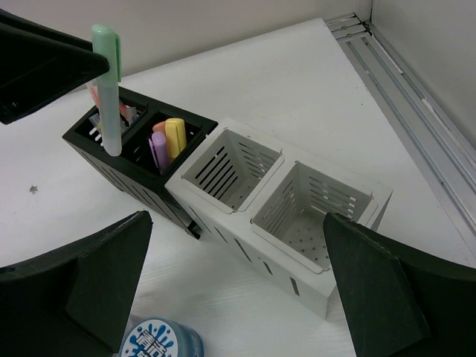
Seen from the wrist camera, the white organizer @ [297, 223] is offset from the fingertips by 7 centimeters to the right.
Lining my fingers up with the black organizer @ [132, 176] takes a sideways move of 11 centimeters to the left.
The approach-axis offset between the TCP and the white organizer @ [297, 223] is 11 centimeters.
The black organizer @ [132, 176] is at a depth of 32 centimeters.
